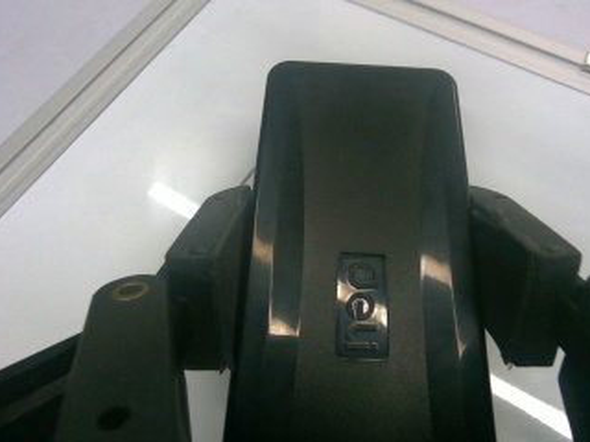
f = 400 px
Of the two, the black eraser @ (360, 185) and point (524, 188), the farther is point (524, 188).
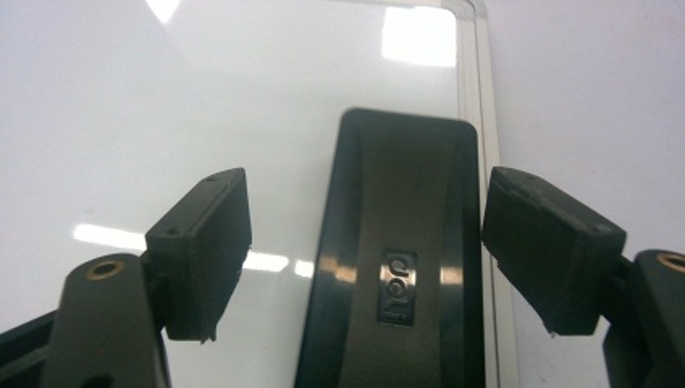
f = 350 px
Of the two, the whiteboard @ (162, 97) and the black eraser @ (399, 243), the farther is the whiteboard.
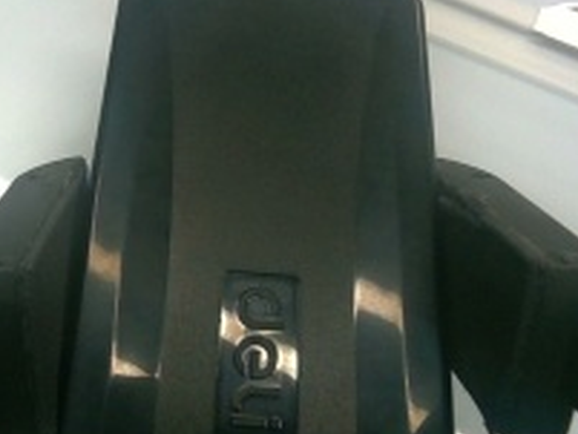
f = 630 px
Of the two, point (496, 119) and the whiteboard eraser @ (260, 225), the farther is point (496, 119).
